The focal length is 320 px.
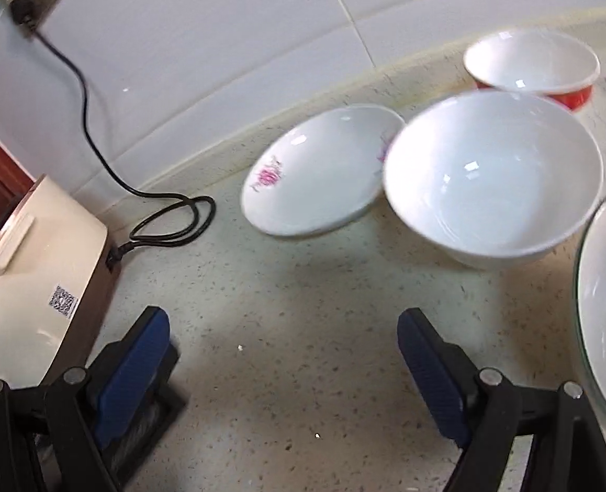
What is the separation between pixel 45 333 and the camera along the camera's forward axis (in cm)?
23.5

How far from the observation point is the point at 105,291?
323 mm

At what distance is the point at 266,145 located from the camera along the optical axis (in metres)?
0.326

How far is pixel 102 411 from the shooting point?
60 millimetres

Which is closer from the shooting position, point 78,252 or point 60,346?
point 60,346

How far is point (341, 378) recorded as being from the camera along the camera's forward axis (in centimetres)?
16.0

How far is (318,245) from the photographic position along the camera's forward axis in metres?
0.227

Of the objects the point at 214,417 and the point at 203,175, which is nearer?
the point at 214,417

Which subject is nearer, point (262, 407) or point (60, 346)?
point (262, 407)

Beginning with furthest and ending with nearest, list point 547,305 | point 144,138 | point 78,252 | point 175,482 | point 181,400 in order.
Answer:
point 144,138
point 78,252
point 181,400
point 175,482
point 547,305

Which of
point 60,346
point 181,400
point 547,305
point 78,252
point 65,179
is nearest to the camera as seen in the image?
point 547,305

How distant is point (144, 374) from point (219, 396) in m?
0.120

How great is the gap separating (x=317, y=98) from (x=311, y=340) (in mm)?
224

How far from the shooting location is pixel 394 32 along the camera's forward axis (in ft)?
0.754

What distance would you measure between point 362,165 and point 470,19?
7.06 inches

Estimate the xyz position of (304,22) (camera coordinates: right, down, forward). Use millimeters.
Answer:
(4, -196, 231)

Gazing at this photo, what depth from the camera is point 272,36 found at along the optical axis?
0.795 feet

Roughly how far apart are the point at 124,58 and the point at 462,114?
0.319 meters

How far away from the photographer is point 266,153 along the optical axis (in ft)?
0.966

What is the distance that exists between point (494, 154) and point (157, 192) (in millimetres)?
383

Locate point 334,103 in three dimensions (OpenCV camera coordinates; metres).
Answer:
(0.032, -0.136, 0.285)

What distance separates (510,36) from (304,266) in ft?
0.812

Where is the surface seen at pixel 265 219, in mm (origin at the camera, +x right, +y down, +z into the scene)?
(-31, -22, 262)
